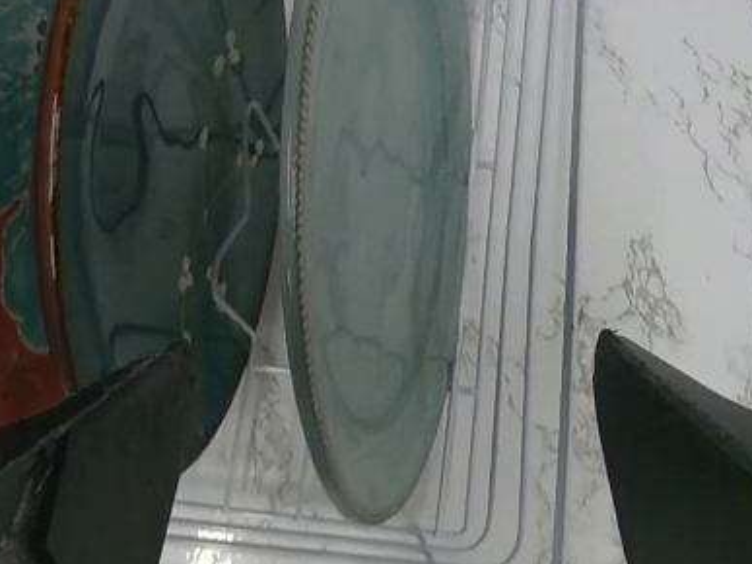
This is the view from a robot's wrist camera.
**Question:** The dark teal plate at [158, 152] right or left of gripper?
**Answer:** Left.

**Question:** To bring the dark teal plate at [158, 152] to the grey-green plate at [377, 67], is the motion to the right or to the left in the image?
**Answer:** Right.

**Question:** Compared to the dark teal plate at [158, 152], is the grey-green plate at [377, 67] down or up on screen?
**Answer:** Up.

